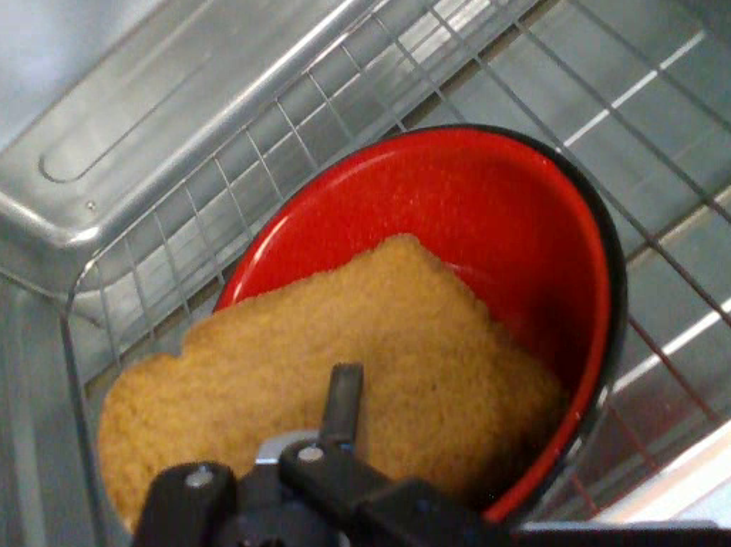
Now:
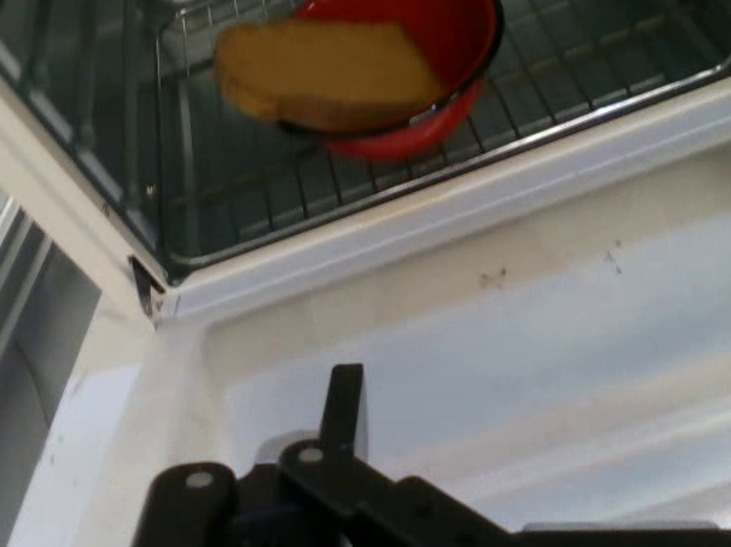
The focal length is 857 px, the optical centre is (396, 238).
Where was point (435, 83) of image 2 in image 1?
[519, 356]
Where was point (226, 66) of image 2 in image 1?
[120, 488]
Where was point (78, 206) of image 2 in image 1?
out of view
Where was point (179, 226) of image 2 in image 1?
out of view
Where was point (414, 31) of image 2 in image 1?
[439, 238]
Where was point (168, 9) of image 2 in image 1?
[73, 259]
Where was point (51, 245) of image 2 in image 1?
out of view
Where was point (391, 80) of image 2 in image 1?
[435, 382]
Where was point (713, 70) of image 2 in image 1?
out of view
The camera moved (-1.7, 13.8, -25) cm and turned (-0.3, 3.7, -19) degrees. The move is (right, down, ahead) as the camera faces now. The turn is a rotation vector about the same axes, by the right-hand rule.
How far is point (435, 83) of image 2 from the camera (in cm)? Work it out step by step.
Match in image 1: (519, 356)
Lens distortion: small
Corrected for the turn = (519, 356) rotated by (0.3, -3.7, 19) degrees = (420, 375)
Shift in y = 375 - 83 = 292 px
Pixels from centre = 375 - 238 = 137 px
Depth = (focal length × move down - pixels from centre × move ahead) / shift = (857 × 13.8 - 137 × (-25)) / 292 = (11826.6 - (-3425)) / 292 = 15251.6 / 292 = 52.2 cm
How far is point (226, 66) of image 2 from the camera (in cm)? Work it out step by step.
Match in image 1: (120, 488)
Lens distortion: small
Corrected for the turn = (120, 488) rotated by (0.3, -3.7, 19) degrees = (-9, 374)
Shift in y = 374 - 66 = 308 px
Pixels from centre = 374 - 238 = 136 px
Depth = (focal length × move down - pixels from centre × move ahead) / shift = (857 × 13.8 - 136 × (-25)) / 308 = (11826.6 - (-3400)) / 308 = 15226.6 / 308 = 49.4 cm
